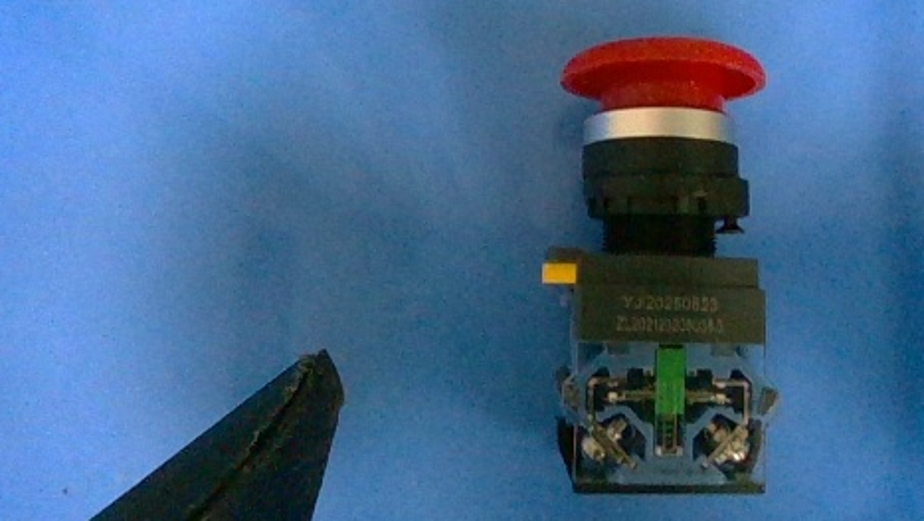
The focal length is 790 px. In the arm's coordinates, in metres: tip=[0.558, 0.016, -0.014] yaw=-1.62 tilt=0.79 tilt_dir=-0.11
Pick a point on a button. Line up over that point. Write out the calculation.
Button: at (661, 282)
Spot straight below the gripper: (616, 371)
Gap right in the image: about 0.006 m
Gap up in the image: about 0.014 m
Image right, in the arm's axes = (cos(yaw), sin(yaw)) = (cos(-1.62), sin(-1.62)) = (-0.049, -0.999)
Image up, in the arm's axes = (-sin(yaw), cos(yaw)) = (0.999, -0.049)
Move = gap right * image right + gap up * image up = 0.006 * (-0.049, -0.999) + 0.014 * (0.999, -0.049) = (0.014, -0.007) m
Target = tip + move = (0.558, 0.016) + (0.014, -0.007) = (0.572, 0.009) m
Distance to move = sqrt(0.014^2 + (-0.007)^2) = 0.016 m
Lined up to begin with (within 0.02 m)? 0.016 < 0.02, so yes
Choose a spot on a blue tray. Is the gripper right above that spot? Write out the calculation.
Blue tray: at (183, 203)
Spot straight below the gripper: (616, 371)
Gap right in the image: about -0.085 m
Gap up in the image: about 0.033 m
Image right, in the arm's axes = (cos(yaw), sin(yaw)) = (cos(-1.62), sin(-1.62)) = (-0.049, -0.999)
Image up, in the arm's axes = (-sin(yaw), cos(yaw)) = (0.999, -0.049)
Move = gap right * image right + gap up * image up = -0.085 * (-0.049, -0.999) + 0.033 * (0.999, -0.049) = (0.037, 0.083) m
Target = tip + move = (0.558, 0.016) + (0.037, 0.083) = (0.595, 0.099) m
Distance to move = sqrt(0.037^2 + 0.083^2) = 0.091 m
Lined up (within 0.02 m)? 0.091 >= 0.02, so no
